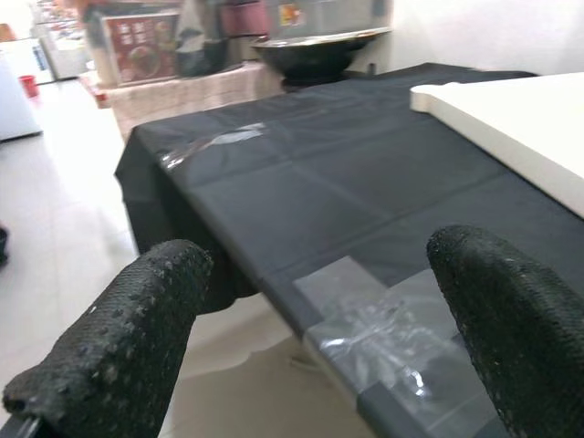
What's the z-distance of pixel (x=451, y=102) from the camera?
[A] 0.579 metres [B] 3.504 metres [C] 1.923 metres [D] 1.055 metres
A
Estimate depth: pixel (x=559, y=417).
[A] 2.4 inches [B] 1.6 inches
A
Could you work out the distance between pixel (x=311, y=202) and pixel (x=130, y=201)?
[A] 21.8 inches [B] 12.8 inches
A
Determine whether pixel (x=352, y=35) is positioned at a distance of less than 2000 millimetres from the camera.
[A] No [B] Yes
B
